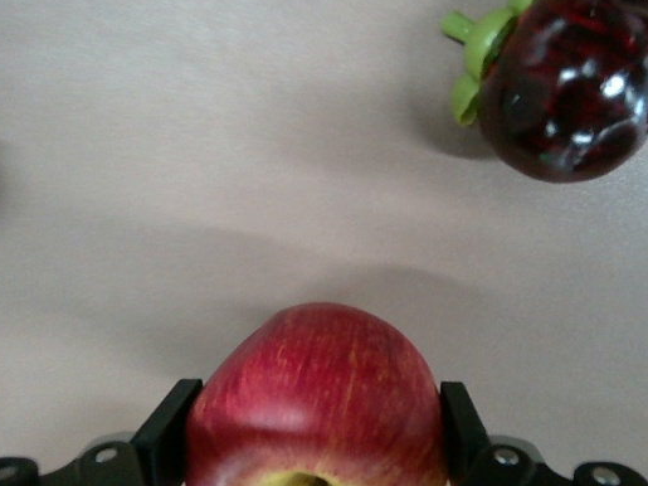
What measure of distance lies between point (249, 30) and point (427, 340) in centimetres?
14.5

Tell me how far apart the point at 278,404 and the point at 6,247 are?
0.162 metres

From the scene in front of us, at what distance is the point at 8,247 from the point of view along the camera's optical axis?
8.30 inches

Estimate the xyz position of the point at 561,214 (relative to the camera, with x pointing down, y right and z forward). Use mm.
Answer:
(-12, 97, 193)

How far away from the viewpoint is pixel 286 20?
6.99 inches

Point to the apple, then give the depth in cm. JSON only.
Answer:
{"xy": [316, 389], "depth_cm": 11.1}

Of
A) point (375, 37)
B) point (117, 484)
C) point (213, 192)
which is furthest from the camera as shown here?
point (213, 192)

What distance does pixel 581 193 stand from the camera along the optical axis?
0.190m

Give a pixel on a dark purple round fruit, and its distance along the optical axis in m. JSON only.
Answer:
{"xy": [575, 76], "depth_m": 0.130}

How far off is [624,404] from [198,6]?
0.247 metres

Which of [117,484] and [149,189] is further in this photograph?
[149,189]

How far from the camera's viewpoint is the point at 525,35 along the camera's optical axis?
0.442 feet

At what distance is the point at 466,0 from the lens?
0.172 meters

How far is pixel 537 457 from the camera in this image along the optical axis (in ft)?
0.365

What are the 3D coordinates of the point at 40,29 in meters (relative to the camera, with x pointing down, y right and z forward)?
(-0.080, -0.105, 0.184)

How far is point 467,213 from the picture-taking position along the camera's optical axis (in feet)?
0.639

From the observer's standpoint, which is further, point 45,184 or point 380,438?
point 45,184

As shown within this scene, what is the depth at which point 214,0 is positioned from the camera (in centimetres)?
17.7

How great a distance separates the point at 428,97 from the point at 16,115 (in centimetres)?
16.0
